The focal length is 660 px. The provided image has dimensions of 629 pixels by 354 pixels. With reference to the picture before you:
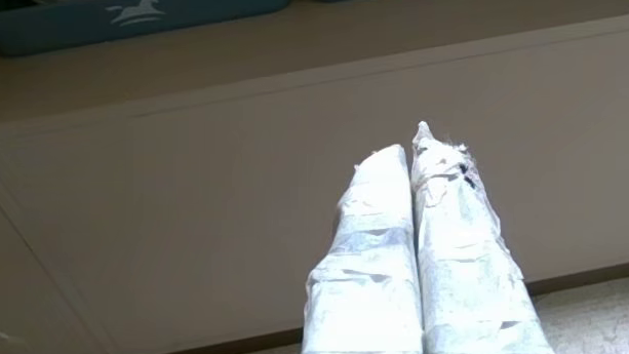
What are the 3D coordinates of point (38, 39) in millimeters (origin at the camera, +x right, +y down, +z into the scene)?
(-225, -111, 556)

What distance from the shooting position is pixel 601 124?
58.6 centimetres

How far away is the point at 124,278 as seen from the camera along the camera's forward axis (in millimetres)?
642

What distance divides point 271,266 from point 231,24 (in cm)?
23.9

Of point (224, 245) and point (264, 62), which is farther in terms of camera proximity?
point (224, 245)

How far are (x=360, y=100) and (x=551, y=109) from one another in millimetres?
172

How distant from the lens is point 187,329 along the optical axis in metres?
0.718

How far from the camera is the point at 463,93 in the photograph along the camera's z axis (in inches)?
21.21

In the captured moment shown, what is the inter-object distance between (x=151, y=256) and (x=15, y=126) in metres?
0.177

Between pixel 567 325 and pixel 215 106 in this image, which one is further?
pixel 567 325

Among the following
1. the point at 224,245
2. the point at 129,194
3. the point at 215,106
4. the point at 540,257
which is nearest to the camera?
the point at 215,106

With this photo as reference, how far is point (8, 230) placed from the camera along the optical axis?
0.580 metres

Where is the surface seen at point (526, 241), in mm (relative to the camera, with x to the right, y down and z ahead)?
(226, 70, 691)

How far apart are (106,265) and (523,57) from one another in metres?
0.416

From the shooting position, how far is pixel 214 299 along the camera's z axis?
26.92 inches

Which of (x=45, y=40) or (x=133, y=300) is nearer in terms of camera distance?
(x=45, y=40)

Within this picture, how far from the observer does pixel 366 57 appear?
50.7 cm

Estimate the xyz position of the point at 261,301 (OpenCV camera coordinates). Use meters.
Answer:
(-0.056, 0.132, 0.698)

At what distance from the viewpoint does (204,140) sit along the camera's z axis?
536 mm

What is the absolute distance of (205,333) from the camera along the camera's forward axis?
28.71 inches

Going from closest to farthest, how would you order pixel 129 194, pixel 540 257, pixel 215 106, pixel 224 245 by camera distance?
pixel 215 106 < pixel 129 194 < pixel 224 245 < pixel 540 257

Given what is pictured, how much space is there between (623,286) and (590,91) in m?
0.327

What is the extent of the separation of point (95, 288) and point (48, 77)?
217mm
